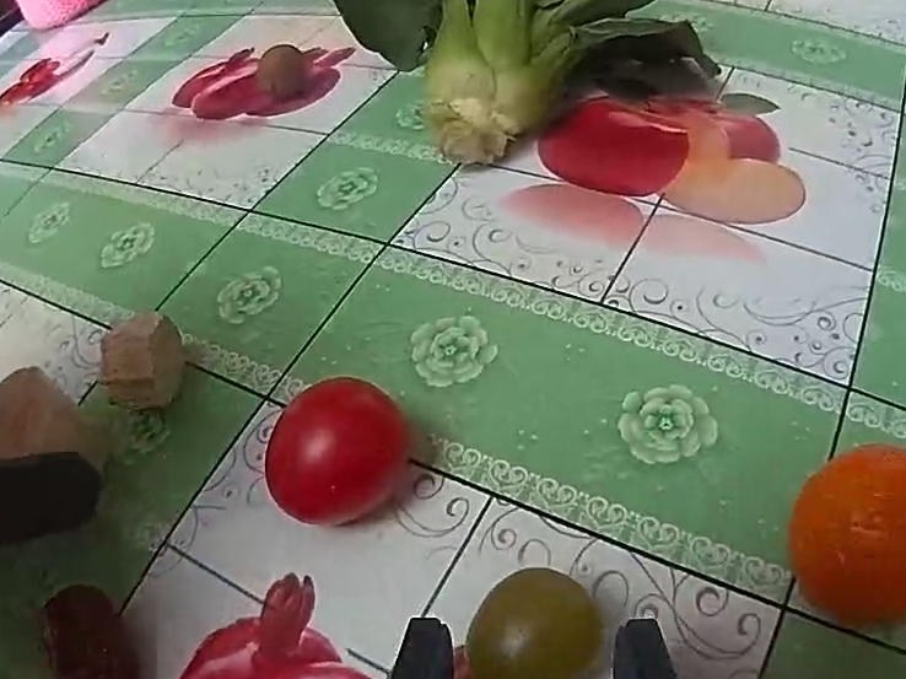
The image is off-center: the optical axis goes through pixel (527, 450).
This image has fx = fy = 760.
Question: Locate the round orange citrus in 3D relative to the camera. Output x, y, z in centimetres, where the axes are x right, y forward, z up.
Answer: (6.2, 12.3, -1.5)

